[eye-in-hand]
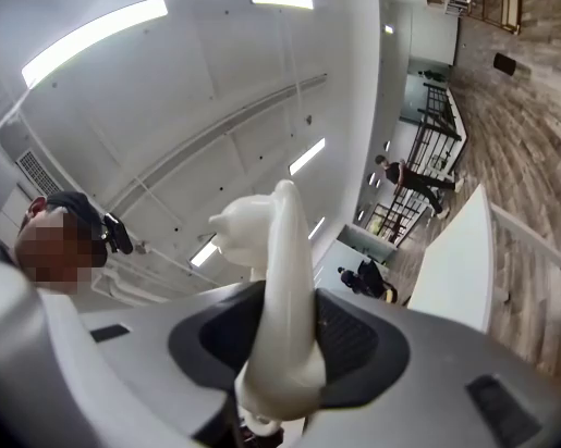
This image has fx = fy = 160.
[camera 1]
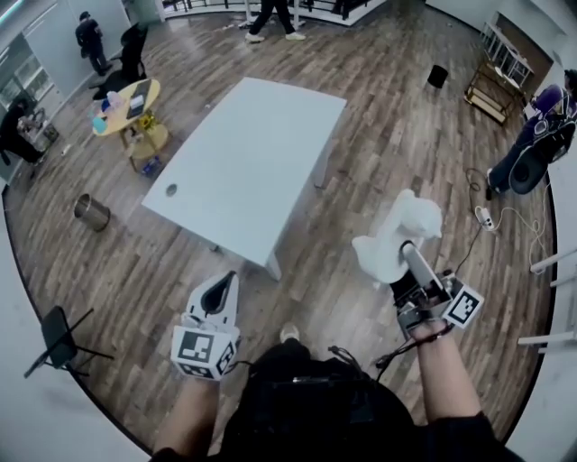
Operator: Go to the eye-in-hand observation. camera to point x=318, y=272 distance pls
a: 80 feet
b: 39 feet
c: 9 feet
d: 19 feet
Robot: d
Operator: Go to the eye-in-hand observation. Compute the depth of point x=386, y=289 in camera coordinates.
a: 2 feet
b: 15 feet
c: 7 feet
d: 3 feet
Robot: c
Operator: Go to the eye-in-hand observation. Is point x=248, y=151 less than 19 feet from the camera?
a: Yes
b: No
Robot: a
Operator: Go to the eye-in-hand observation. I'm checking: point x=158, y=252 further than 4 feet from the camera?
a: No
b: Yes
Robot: b
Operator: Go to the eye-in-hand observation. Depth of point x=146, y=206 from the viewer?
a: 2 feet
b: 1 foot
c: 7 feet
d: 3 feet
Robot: c
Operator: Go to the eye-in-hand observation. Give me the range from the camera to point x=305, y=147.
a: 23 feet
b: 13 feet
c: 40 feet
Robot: b
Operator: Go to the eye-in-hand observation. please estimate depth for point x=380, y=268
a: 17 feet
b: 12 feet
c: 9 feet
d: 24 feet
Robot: a
